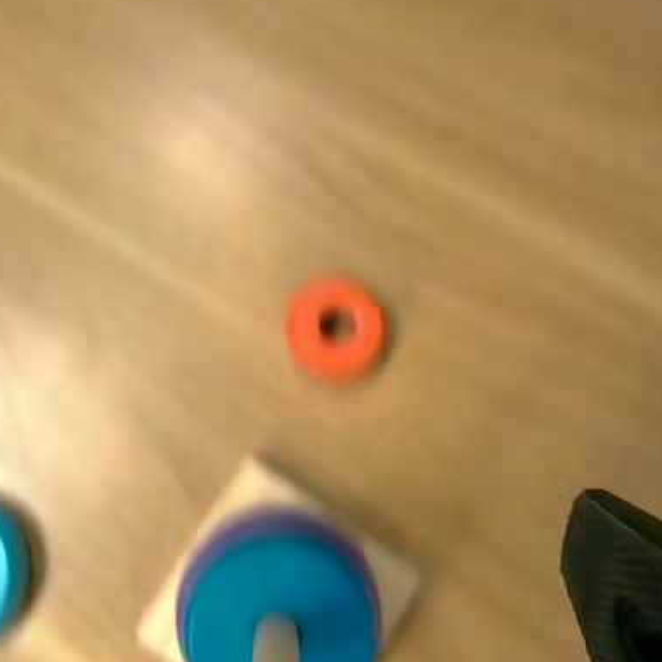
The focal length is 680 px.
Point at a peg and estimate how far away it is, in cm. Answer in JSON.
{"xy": [274, 655], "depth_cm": 19.8}
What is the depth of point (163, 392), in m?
0.30
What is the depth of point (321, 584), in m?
0.23
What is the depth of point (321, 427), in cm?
29.8
